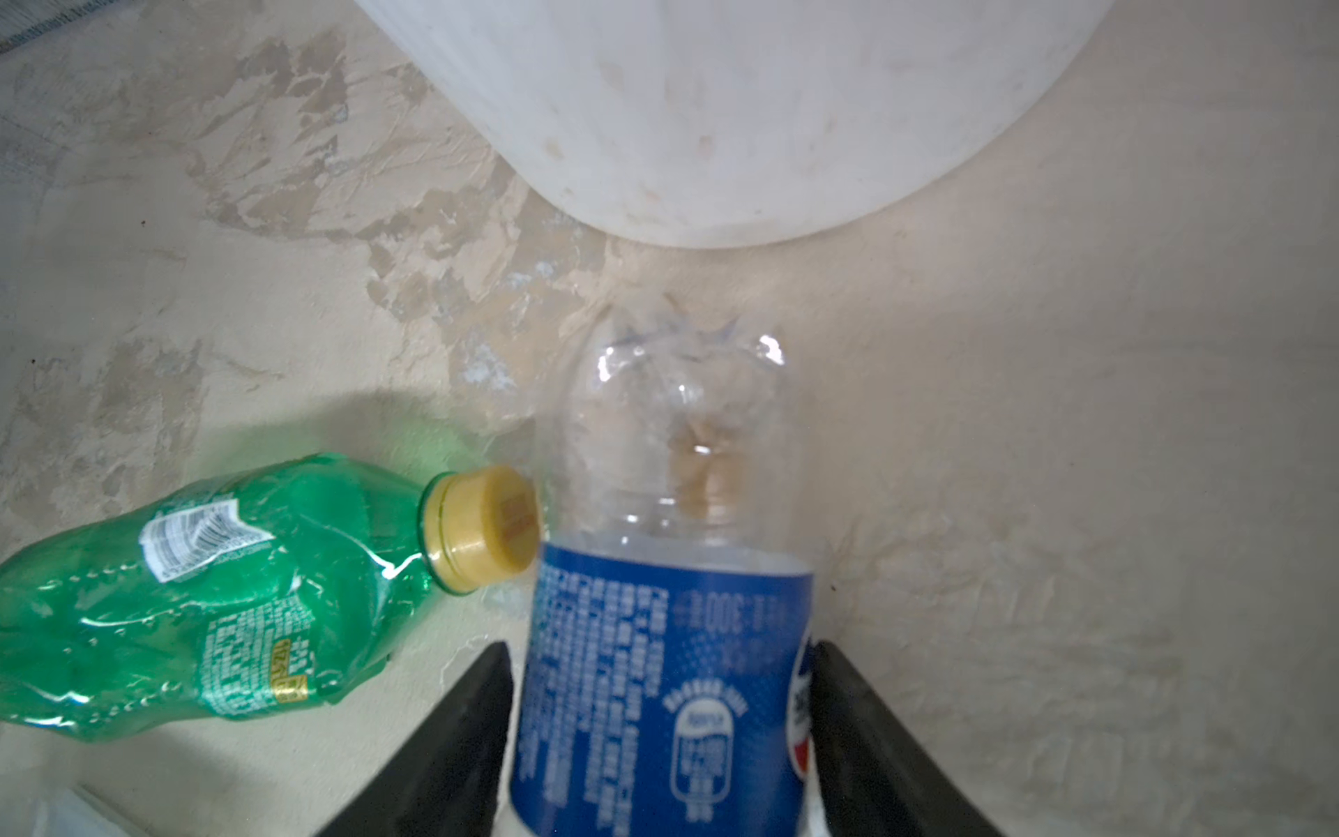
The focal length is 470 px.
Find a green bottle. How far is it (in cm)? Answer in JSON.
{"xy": [230, 602], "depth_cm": 13.6}
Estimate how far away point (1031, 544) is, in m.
0.111
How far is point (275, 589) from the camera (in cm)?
13.6
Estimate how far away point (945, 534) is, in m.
0.116
